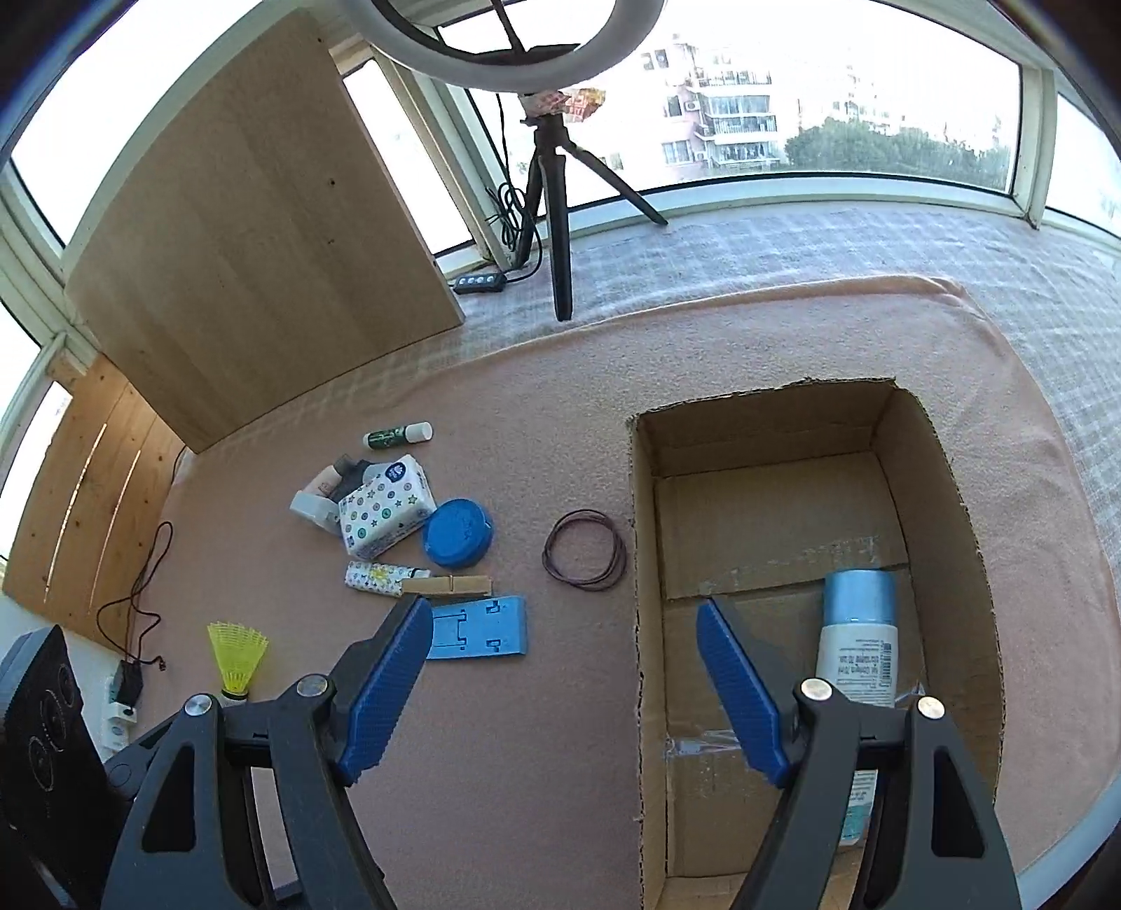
Hit the cardboard box @ (768, 491) from its left side, as seen in the image: would it move toward the picture's middle? Return JSON. -> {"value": "no"}
Would nudging the camera rightward bring the cardboard box @ (768, 491) closer to the middle of the view? Return JSON. -> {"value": "yes"}
